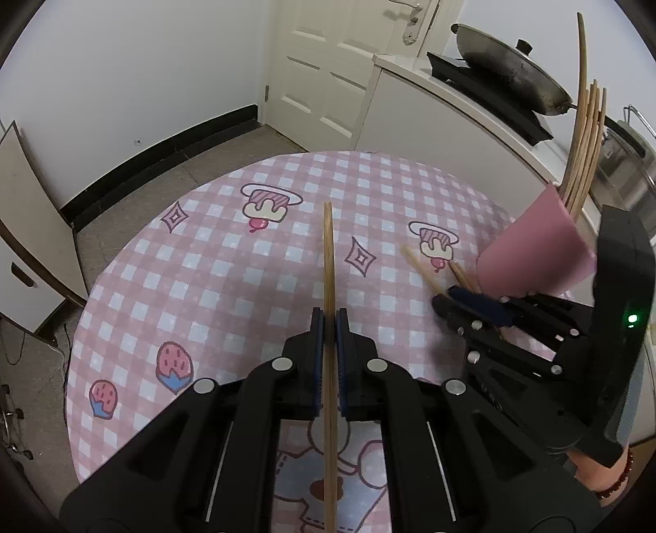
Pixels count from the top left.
Say which is more distant from the camera: the white door at (x=328, y=62) or the wok at (x=513, y=78). white door
Is the surface at (x=211, y=147) or is the pink cup at (x=529, y=250) the farther one from the camera? surface at (x=211, y=147)
How far from the camera would you say the white counter at (x=451, y=111) is? Report lengths in centimetres. 34.6
Estimate how far from the lens the pink checked tablecloth at (x=230, y=263) is. Report lengths in centimetres. 16.7
Would you say the surface at (x=119, y=273) or the surface at (x=373, y=80) is farther from the camera? surface at (x=373, y=80)
